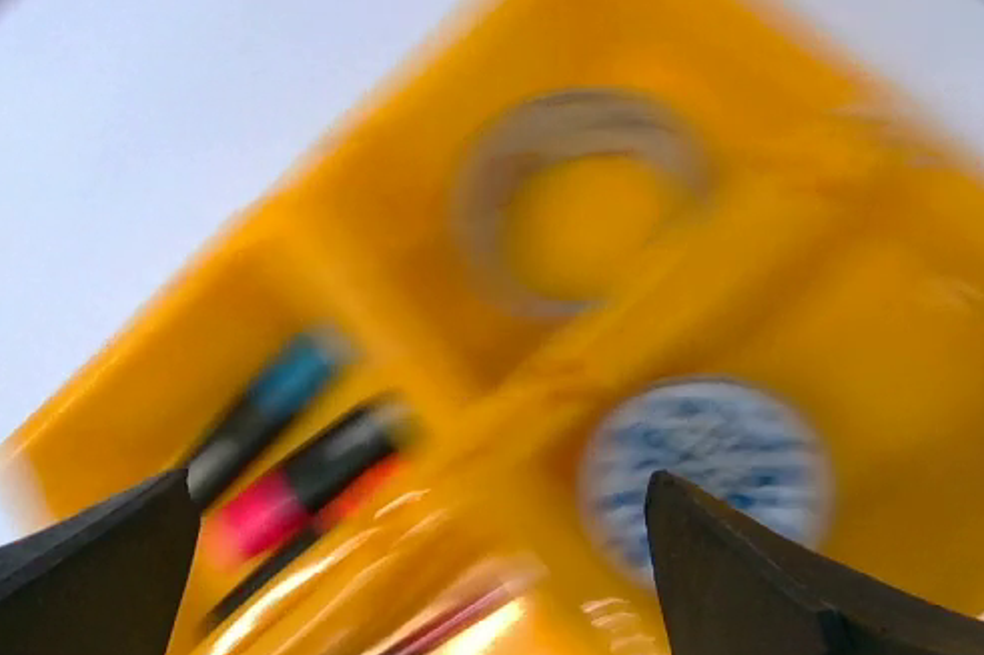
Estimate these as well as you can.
(1) fingertips to the yellow tray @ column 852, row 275, forward component along the tool axis only (centimeters)? Answer in a sentence.
Solution: The along-axis distance from the fingertips to the yellow tray works out to 12.6 centimetres.
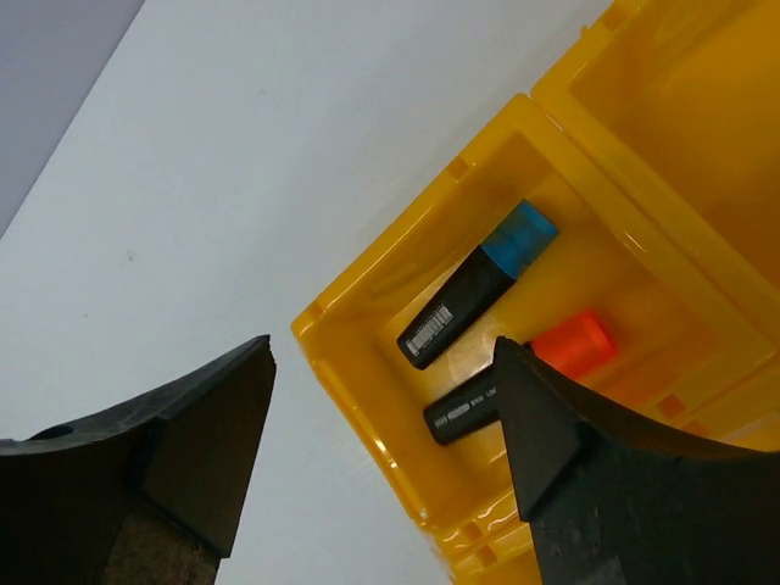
(2) fingertips to the blue cap, forward component along the tool axis only (centimeters)? Answer in a sentence.
Solution: The along-axis distance from the fingertips to the blue cap works out to 8.8 centimetres.
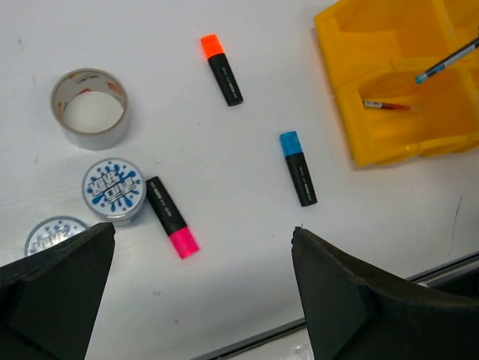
(3) fingertips to the pink highlighter, forward component along the tool axis only (centimeters)? Answer in a sentence.
Solution: The along-axis distance from the fingertips to the pink highlighter works out to 13.8 centimetres.
